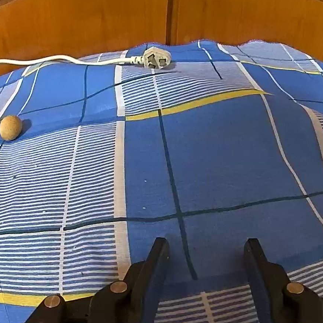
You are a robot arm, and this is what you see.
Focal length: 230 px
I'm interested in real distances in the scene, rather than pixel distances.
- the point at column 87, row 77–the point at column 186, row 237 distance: 210 mm
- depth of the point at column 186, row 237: 123 mm
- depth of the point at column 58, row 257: 116 mm
